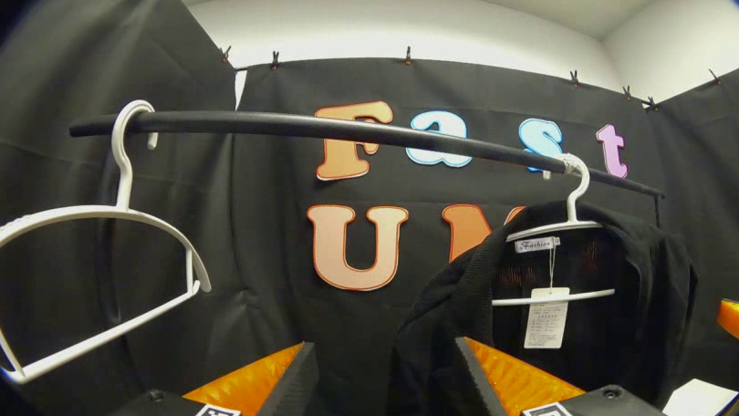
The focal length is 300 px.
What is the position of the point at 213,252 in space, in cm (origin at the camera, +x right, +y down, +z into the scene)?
(-52.1, 16.4, 86.0)

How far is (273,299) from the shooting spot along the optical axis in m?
0.991

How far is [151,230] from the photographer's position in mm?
589

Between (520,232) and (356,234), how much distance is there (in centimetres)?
74.7

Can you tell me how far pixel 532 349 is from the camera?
28.9cm

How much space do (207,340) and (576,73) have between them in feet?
7.100

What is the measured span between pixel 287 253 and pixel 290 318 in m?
0.287

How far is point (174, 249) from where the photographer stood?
67.6 cm

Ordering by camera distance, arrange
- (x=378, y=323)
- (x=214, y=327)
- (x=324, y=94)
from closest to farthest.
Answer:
1. (x=214, y=327)
2. (x=378, y=323)
3. (x=324, y=94)

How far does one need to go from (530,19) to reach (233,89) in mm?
2292

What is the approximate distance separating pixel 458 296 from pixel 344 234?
740 mm

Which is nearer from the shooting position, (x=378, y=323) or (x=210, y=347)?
(x=210, y=347)

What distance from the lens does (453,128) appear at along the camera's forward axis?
1077 mm

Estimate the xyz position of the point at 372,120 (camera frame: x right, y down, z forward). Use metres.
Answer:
(0.010, -0.389, 1.102)

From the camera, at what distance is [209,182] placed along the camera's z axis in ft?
2.903

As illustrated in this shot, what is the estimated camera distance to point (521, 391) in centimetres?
7.8

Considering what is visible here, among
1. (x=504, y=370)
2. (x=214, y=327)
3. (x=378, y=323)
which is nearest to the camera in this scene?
(x=504, y=370)

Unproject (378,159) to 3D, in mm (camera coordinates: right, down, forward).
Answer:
(31, -204, 1057)

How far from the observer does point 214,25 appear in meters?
1.371

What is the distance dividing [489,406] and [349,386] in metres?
1.109

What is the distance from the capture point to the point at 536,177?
980mm

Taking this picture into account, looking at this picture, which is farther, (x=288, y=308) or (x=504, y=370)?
(x=288, y=308)

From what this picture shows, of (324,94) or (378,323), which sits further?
(324,94)
